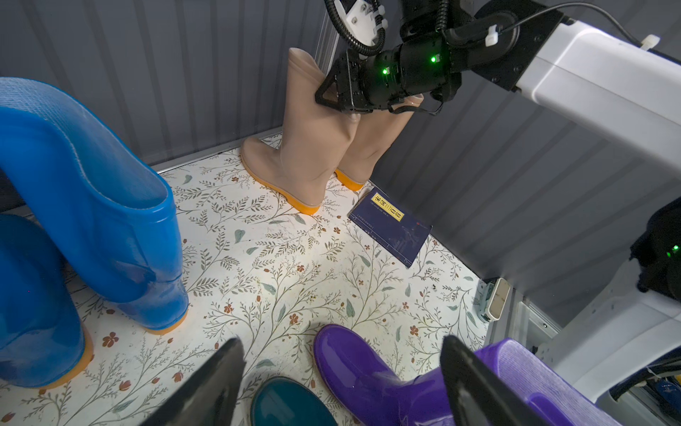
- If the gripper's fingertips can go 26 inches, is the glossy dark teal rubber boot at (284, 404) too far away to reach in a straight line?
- no
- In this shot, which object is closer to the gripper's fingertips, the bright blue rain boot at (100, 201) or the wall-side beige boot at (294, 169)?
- the bright blue rain boot
